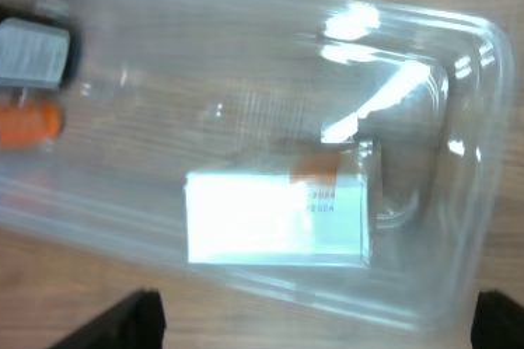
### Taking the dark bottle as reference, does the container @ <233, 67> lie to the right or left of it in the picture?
right

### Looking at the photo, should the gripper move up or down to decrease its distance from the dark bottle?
up

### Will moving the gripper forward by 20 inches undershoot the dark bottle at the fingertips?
no

